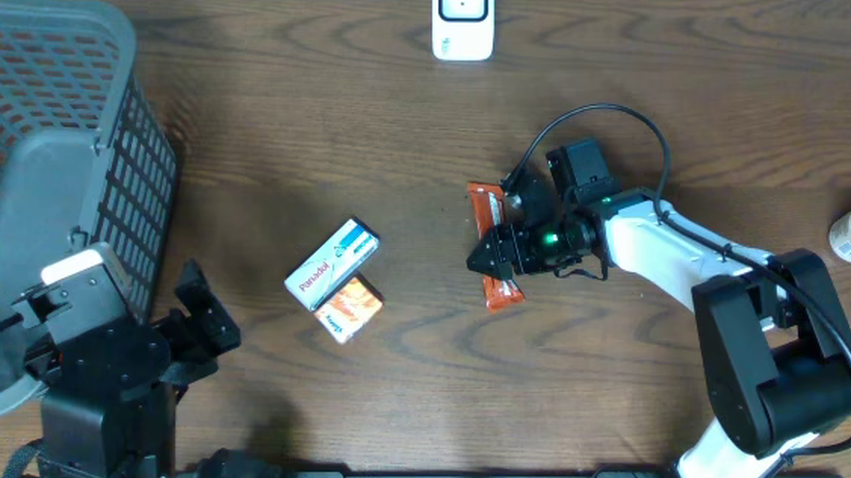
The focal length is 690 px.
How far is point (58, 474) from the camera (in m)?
0.39
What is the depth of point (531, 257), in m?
0.82
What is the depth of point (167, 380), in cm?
39.8
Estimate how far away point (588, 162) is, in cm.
75.0
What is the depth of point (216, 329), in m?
0.53
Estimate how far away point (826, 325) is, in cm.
48.0
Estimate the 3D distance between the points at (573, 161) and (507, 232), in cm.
12.8
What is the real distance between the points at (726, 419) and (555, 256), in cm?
32.9
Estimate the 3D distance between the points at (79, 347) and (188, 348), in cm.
12.1
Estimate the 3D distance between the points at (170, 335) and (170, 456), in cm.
9.0
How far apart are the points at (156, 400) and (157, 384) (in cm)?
1.1
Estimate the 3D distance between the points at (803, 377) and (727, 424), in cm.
6.6
